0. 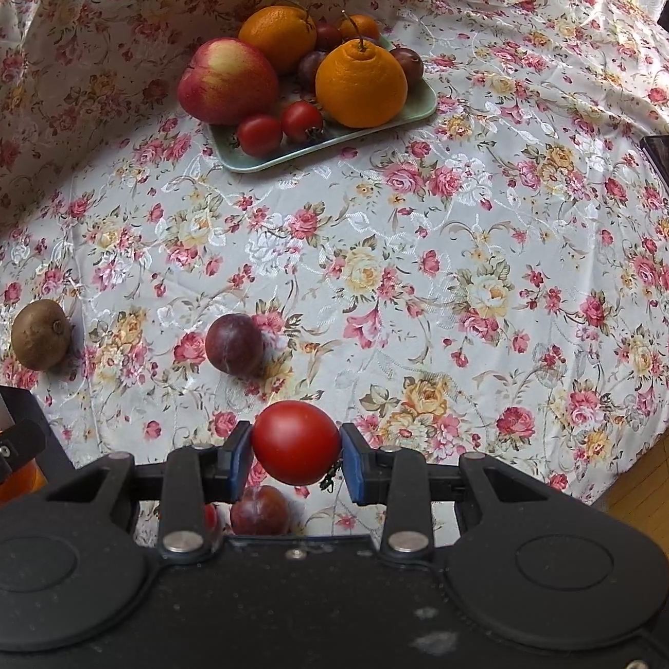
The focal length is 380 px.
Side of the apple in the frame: left.
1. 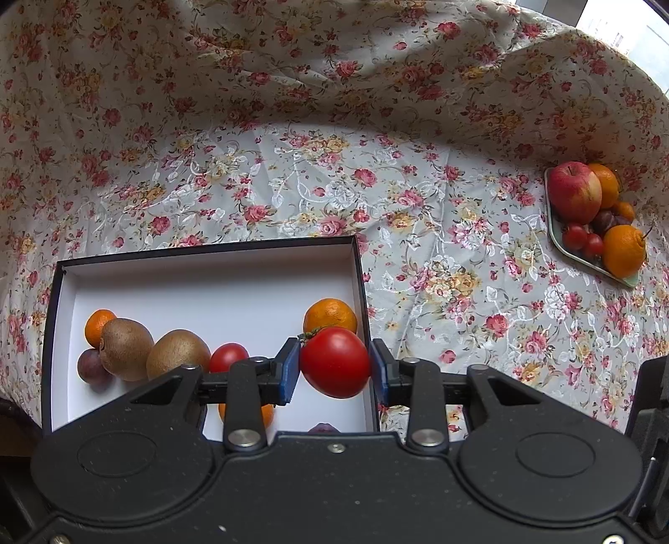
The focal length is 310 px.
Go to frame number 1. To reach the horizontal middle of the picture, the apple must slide left.
